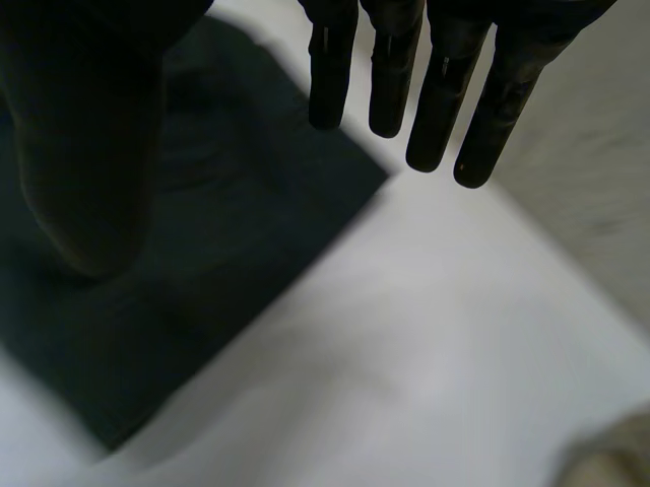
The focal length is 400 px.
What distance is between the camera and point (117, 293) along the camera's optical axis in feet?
0.702

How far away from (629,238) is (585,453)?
0.392 metres

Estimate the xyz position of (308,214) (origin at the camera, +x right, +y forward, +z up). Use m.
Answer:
(-0.011, 0.341, 0.022)

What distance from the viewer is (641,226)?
22.04 inches

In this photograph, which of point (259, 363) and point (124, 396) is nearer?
point (124, 396)

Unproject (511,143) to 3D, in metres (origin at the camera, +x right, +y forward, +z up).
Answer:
(0.322, 0.675, 0.164)

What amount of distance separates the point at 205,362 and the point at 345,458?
0.298 feet

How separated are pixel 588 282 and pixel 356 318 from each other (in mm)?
459

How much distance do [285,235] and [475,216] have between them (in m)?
0.315

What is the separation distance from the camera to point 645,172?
55.1 centimetres

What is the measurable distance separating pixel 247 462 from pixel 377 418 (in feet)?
0.281

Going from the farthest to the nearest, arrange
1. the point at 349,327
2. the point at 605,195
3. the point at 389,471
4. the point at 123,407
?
the point at 605,195, the point at 349,327, the point at 389,471, the point at 123,407

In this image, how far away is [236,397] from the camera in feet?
0.681

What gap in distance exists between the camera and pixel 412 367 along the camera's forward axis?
0.924 ft

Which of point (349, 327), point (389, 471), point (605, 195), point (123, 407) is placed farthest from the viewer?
point (605, 195)

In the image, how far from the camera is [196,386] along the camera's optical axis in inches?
7.95

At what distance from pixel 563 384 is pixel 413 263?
173 millimetres

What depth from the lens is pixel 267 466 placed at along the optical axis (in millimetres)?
191

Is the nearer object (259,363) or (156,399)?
(156,399)

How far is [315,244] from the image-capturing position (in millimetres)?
320

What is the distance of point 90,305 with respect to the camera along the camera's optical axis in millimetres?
203

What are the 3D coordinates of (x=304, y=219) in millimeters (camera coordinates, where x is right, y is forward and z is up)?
(-14, 334, 17)

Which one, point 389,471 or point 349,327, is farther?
point 349,327
